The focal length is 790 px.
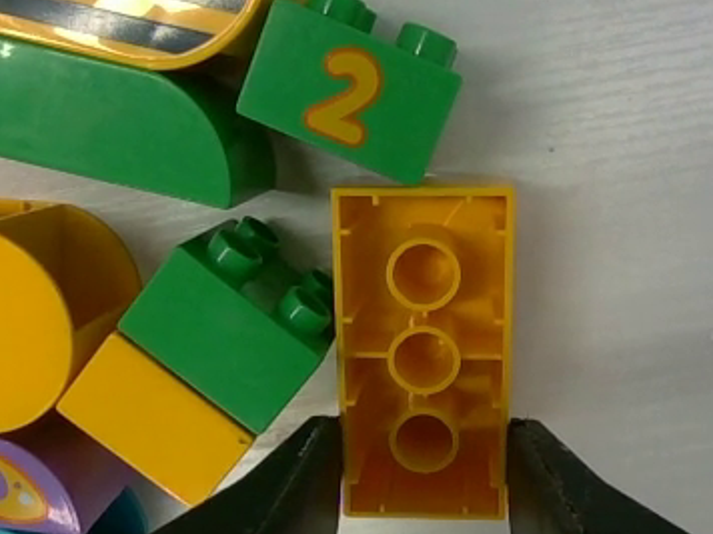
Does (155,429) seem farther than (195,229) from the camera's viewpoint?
No

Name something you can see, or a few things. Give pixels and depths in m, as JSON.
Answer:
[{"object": "upside-down orange-yellow lego", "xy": [423, 319], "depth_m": 0.141}]

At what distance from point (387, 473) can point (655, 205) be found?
0.241ft

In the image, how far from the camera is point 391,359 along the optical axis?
13.9cm

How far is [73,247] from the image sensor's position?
0.509 ft

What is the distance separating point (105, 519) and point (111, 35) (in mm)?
99

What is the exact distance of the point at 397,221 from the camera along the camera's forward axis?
0.14 metres

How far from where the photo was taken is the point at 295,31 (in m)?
0.12

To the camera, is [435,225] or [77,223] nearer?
[435,225]

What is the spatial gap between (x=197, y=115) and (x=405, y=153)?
0.109 feet

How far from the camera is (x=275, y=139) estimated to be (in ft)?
0.52

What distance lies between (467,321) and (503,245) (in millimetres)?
15

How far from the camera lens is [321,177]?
15.9cm

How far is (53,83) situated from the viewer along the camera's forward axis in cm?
13.0

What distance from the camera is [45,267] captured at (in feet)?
0.46

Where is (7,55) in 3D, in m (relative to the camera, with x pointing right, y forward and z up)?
(-0.055, 0.131, 0.033)

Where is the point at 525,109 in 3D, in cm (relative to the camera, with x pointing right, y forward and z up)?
(3.2, 15.1, 3.0)
